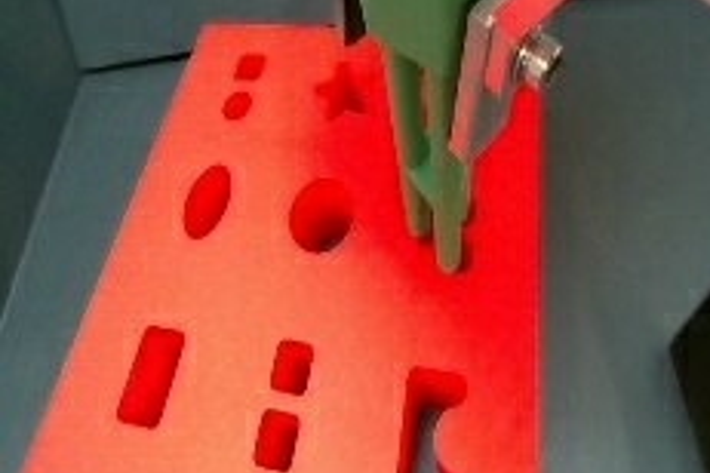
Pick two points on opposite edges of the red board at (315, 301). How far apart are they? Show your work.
Actual span: about 22.8 cm
Endpoints: (116, 242), (537, 367)
Span in pixels = sqrt((537 - 116)^2 + (367 - 242)^2) = 439 px
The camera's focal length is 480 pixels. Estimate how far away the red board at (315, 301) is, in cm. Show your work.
Depth = focal length * actual span / span in pixels = 480 * 22.8 / 439 = 24.9 cm
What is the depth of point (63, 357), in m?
0.297
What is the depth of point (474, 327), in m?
0.222
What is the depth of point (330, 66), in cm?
30.7
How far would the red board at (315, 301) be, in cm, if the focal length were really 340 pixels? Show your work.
Depth = focal length * actual span / span in pixels = 340 * 22.8 / 439 = 17.7 cm
